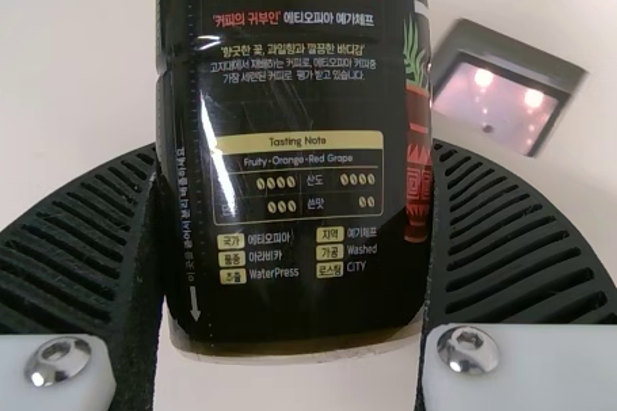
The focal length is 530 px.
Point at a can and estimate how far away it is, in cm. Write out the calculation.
Location: (293, 38)
Endpoints: (157, 89), (429, 89)
Size in pixels = 429 - 157 = 272 px
True size ≈ 5.3 cm
Distance = focal length * true size / size in pixels = 530 * 5.3 / 272 = 10.3 cm
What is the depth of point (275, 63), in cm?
9.5
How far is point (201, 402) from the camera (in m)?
0.182
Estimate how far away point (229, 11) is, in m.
0.096
